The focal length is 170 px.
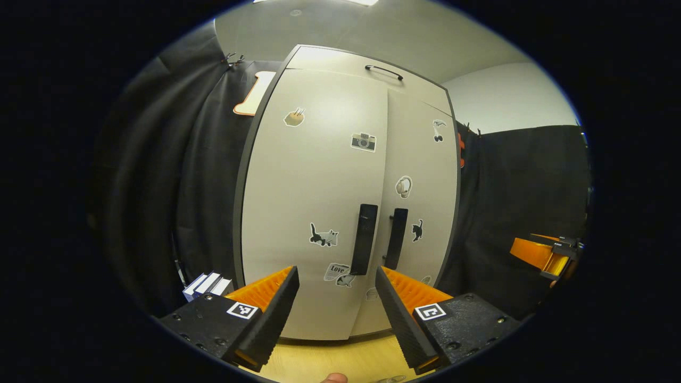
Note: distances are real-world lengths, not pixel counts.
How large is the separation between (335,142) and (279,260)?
0.875 feet

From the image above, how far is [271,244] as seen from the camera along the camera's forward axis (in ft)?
0.90

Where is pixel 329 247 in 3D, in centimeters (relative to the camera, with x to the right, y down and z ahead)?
(-1.9, 10.8, 29.2)

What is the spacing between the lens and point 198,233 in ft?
1.62

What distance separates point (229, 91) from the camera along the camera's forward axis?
51.0cm

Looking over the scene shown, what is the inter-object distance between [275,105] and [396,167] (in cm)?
28.7

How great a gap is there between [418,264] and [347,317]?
0.740ft

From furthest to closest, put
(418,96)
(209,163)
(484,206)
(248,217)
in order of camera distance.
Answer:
(484,206)
(209,163)
(418,96)
(248,217)

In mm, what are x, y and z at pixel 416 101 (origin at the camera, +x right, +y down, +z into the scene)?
(205, -282, 362)

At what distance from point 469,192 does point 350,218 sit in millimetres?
853

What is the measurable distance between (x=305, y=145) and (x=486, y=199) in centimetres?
98.2

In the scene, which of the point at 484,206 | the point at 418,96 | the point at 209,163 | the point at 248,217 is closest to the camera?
the point at 248,217

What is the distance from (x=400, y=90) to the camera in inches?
13.90

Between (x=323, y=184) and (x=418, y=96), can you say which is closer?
(x=323, y=184)

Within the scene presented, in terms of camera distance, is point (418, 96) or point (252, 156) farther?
point (418, 96)

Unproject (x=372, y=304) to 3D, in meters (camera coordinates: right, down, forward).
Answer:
(0.079, 0.304, 0.326)

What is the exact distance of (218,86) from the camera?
0.48 meters

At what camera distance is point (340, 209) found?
0.30m

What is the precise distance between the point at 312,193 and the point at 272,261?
0.528 ft

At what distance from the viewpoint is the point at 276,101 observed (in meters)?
0.28

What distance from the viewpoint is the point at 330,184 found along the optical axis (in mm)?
294

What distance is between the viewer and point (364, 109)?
1.023 ft
